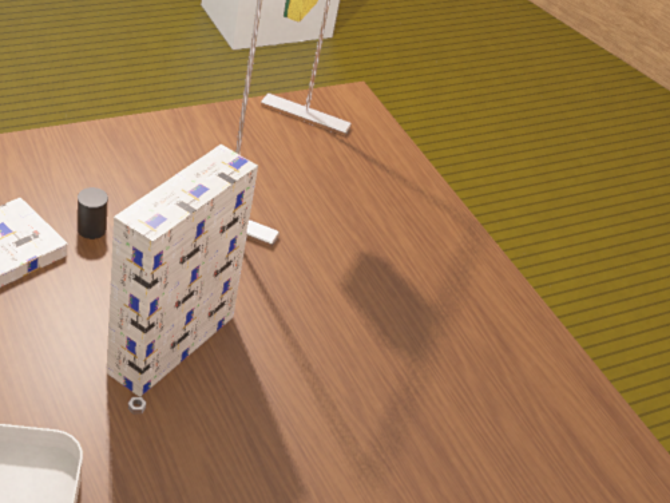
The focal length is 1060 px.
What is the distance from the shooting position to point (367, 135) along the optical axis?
6.060ft

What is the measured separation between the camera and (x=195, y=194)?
1235 mm

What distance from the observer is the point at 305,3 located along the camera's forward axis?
1.482 metres

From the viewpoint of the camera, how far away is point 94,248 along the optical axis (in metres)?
1.527

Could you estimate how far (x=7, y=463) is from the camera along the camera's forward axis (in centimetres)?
123.6

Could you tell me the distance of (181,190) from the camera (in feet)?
4.055

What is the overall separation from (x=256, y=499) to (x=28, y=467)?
0.892 ft

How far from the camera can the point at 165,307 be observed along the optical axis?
4.183ft

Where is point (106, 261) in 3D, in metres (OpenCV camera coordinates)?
(-0.329, 0.014, 1.512)

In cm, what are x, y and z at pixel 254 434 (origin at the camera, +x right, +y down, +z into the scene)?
(-10.1, 23.0, 133.8)

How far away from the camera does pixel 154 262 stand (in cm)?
119.3

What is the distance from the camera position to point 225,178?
49.86 inches

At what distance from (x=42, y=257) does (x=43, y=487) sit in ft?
1.213

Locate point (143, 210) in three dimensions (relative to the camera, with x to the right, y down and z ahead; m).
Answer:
(-0.218, -0.047, 1.199)
